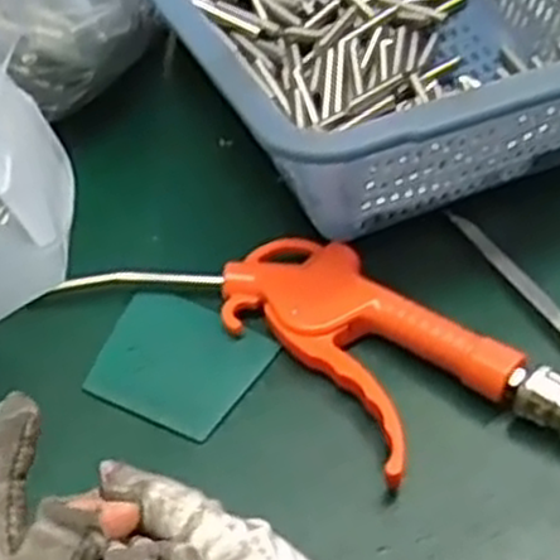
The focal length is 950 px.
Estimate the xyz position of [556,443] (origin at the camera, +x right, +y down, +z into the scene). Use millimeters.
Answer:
(115, 69, 402)

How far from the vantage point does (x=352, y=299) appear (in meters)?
0.436

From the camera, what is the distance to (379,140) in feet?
1.308

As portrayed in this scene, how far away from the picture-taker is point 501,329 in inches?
18.13

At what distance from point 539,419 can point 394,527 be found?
0.250 ft

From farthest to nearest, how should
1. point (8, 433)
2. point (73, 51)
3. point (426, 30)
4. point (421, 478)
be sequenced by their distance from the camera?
point (426, 30) → point (73, 51) → point (421, 478) → point (8, 433)

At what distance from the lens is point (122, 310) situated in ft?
1.513

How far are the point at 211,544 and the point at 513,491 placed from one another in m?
0.174

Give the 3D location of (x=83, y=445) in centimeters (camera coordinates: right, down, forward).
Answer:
(-8.7, 7.4, 41.2)

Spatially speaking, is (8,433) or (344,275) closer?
(8,433)

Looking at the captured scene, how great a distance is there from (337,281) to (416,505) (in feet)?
0.367

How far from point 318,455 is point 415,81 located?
0.240 metres

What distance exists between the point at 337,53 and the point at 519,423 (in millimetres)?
249

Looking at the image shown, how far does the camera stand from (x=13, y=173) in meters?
0.336

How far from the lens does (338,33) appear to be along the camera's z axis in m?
0.566

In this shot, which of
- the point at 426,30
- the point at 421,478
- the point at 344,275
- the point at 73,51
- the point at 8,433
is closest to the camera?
the point at 8,433

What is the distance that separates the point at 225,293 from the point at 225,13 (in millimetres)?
201

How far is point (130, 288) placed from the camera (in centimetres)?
46.9

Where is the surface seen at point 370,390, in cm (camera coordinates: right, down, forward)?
(3.8, 4.7, 40.5)

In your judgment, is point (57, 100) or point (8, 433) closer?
point (8, 433)

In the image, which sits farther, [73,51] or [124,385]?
[73,51]

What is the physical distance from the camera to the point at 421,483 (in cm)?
39.4

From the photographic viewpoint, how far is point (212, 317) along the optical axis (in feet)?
1.474
